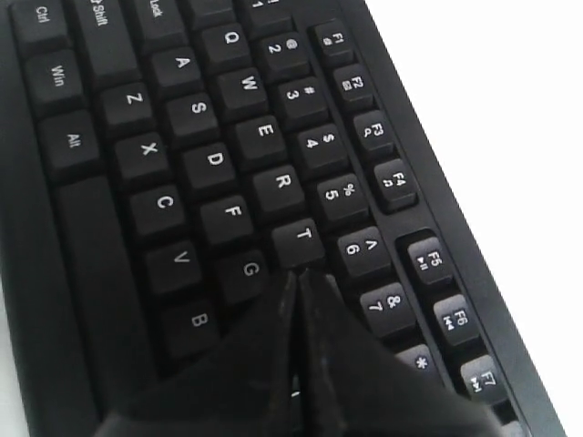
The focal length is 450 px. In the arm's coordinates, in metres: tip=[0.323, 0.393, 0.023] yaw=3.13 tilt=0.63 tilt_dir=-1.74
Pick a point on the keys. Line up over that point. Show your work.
Keys: at (210, 174)
Where the gripper would land: (289, 325)
Offset right in the image: about -0.026 m
Offset up in the image: about 0.047 m
Image right, in the arm's axes = (cos(yaw), sin(yaw)) = (cos(3.13), sin(3.13)) = (-1.000, 0.012)
Image up, in the arm's axes = (-sin(yaw), cos(yaw)) = (-0.012, -1.000)
Move = offset right * image right + offset up * image up = -0.026 * (-1.000, 0.012) + 0.047 * (-0.012, -1.000) = (0.025, -0.047) m
Goal = tip + move = (0.323, 0.393) + (0.025, -0.047) = (0.348, 0.346) m
Length of the move = sqrt(0.025^2 + (-0.047)^2) = 0.053 m
Lined up before moving (within 0.02 m)? 0.053 >= 0.02, so no
